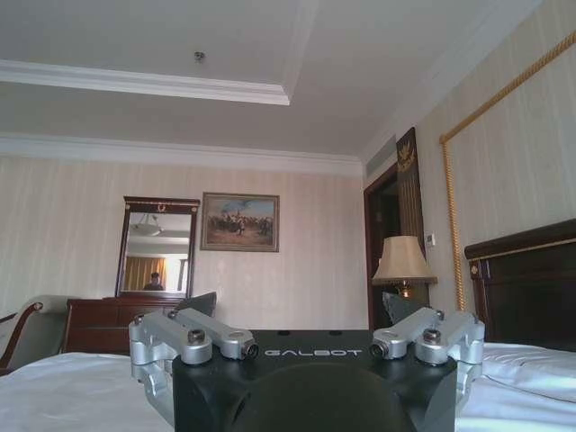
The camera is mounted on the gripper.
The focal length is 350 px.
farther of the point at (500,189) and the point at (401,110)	The point at (401,110)
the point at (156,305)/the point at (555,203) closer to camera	The point at (555,203)
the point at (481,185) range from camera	2.01 metres
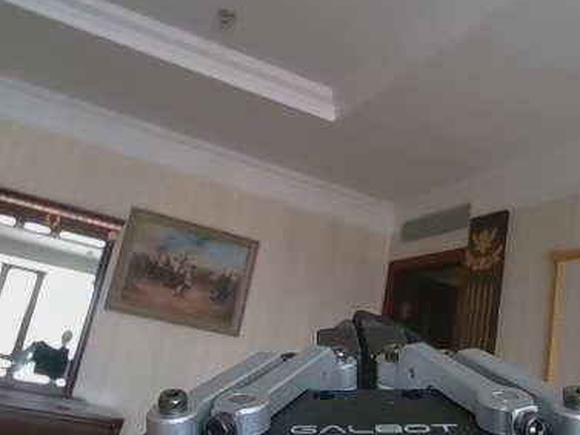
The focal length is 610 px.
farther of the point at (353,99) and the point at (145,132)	The point at (145,132)
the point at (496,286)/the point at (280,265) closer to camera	The point at (496,286)
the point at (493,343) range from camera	2.95 metres
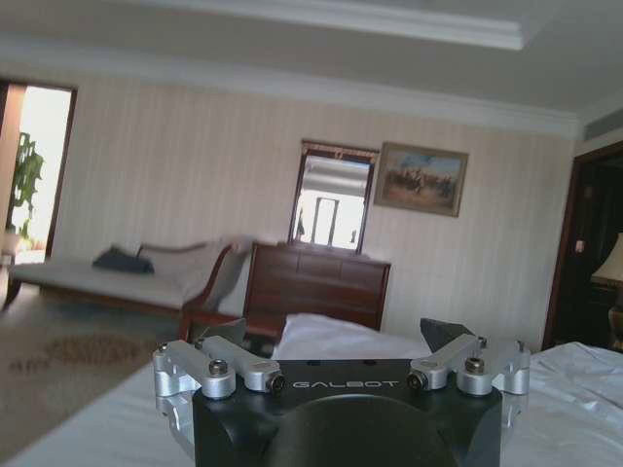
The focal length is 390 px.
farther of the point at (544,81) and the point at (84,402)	The point at (544,81)
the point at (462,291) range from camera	3.53 metres
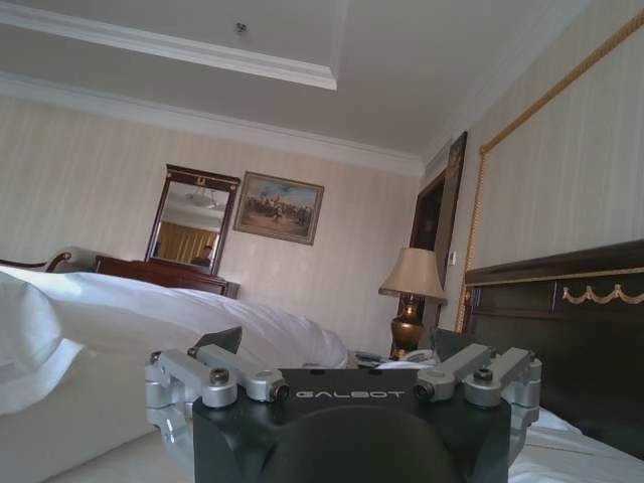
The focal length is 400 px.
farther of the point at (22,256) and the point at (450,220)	The point at (22,256)
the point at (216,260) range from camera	3.73 metres
